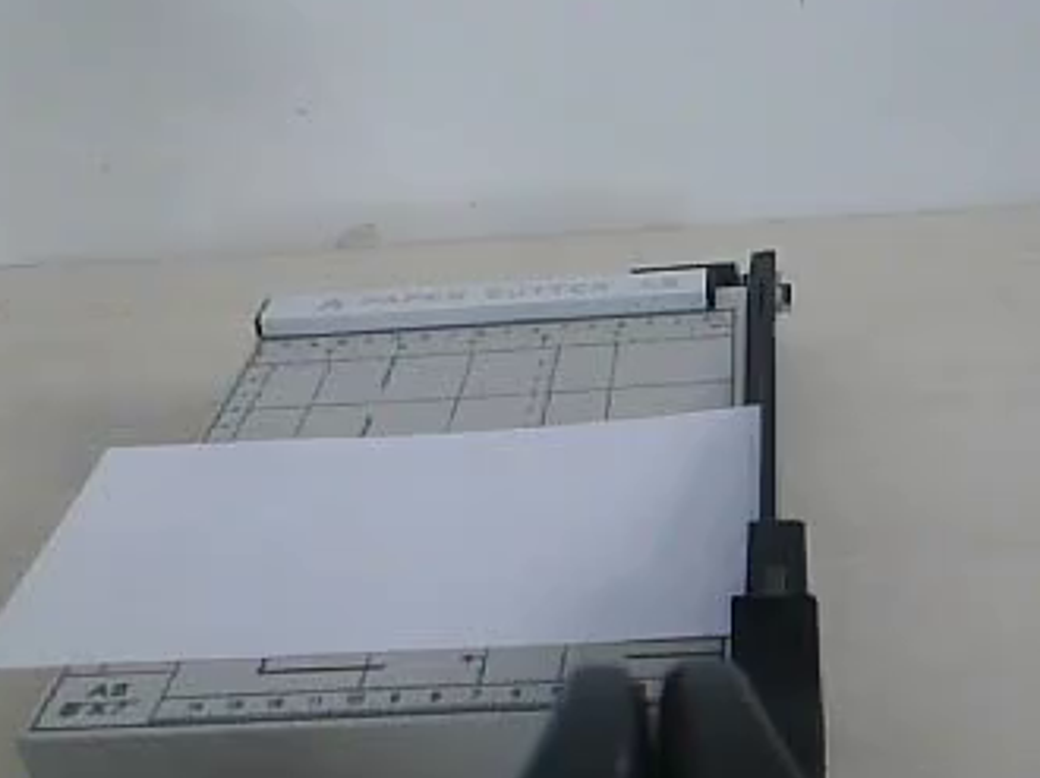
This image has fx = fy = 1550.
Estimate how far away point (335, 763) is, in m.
0.381
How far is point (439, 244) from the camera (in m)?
0.705
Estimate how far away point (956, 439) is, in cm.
51.9
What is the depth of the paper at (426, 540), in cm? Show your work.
Real size ≈ 20.5 cm
Opposite edges: (32, 566), (749, 520)
Size in the image = √((749 - 32)² + (566 - 520)²) = 718 px
Depth = focal length · real size / size in the image = 1550 · 20.5 / 718 = 44.3 cm
